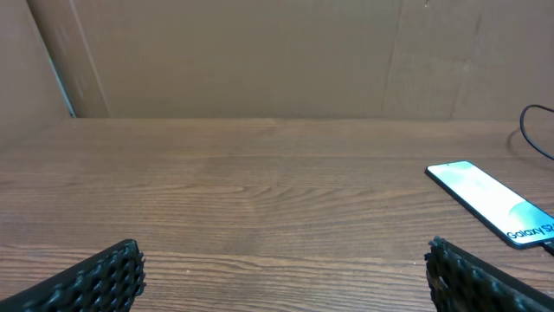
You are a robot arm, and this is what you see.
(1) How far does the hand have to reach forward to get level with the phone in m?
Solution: 0.181 m
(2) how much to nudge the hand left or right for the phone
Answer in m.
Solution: 0.280 m right
